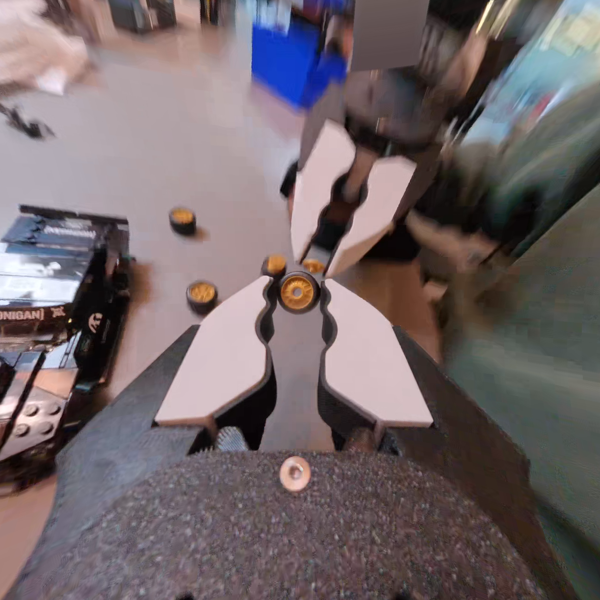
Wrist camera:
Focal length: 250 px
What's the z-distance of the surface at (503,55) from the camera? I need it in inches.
49.6 inches
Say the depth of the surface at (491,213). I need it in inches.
12.0 inches
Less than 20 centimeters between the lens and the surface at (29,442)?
Yes
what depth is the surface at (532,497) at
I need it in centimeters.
15.7 centimeters
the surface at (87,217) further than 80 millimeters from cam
Yes
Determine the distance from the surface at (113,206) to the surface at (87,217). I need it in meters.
0.064 meters
